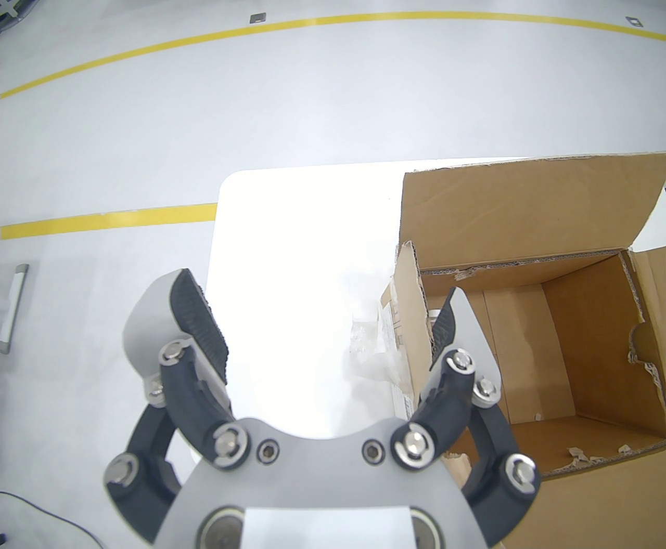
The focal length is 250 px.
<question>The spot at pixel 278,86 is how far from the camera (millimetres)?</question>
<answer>1432</answer>
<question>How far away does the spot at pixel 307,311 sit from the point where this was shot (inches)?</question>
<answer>18.0</answer>
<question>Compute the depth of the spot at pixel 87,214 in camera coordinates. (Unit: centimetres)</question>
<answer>131.2</answer>
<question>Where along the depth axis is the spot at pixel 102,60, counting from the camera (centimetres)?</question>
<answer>166.8</answer>
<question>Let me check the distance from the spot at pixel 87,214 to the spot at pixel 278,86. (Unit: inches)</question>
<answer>52.1</answer>
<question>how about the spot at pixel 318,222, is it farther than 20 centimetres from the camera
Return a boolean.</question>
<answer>true</answer>
